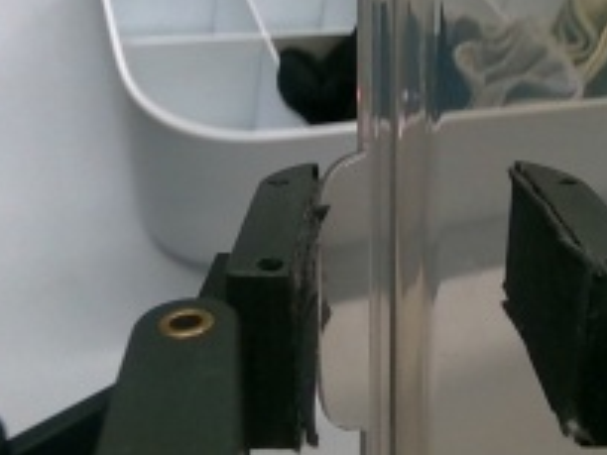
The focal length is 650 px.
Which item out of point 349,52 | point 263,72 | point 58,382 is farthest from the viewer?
point 263,72

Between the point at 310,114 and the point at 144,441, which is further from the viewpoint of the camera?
the point at 310,114

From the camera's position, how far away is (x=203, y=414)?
2.25 inches

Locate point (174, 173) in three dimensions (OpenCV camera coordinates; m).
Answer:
(-0.040, -0.017, 0.208)

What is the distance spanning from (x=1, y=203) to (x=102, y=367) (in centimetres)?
8.3

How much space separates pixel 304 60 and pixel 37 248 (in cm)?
12.2

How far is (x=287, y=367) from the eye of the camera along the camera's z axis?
7.6 centimetres

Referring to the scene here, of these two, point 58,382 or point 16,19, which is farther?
point 16,19

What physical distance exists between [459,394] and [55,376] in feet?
0.46

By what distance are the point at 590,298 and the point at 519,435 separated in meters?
0.18

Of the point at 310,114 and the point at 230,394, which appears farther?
the point at 310,114

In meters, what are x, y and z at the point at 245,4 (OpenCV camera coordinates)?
(-0.025, -0.098, 0.280)

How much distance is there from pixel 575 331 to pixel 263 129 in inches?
8.69

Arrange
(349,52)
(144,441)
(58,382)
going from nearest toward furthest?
(144,441) → (58,382) → (349,52)

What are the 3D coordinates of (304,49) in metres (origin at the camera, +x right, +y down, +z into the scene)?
(0.001, -0.071, 0.252)

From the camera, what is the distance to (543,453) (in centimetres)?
22.6

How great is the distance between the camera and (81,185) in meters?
0.27

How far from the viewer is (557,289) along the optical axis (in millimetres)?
80

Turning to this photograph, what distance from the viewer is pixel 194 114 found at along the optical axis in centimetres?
27.5

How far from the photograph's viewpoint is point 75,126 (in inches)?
11.43

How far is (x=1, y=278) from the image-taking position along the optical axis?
24.0 centimetres

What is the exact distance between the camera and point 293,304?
0.249ft

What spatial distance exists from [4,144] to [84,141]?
0.03 m
